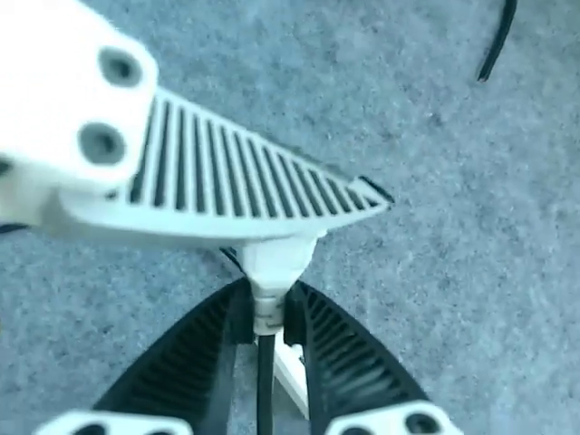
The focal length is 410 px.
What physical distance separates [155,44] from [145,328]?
0.409ft

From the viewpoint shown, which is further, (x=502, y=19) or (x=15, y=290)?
(x=502, y=19)

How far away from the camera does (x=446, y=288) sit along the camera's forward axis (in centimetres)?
18.3

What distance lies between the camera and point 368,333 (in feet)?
0.34

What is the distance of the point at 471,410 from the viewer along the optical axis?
0.582 ft

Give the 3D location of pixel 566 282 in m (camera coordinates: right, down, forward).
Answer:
(0.123, 0.030, 0.190)

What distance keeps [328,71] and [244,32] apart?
43 millimetres

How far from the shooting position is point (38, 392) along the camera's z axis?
162mm

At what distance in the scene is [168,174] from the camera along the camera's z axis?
0.07 m

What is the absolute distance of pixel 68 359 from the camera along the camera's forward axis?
0.17 meters

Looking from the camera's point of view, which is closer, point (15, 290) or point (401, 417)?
point (401, 417)

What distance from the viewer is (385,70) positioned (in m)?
0.19

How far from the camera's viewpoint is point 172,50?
0.607 feet

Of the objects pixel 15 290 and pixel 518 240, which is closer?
pixel 15 290

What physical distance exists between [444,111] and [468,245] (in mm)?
64

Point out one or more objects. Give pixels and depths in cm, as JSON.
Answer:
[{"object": "two-prong plug", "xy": [272, 259], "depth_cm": 10.8}]

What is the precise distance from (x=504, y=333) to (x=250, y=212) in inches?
6.12

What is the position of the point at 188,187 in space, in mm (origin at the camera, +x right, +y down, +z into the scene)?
(-18, -5, 67)
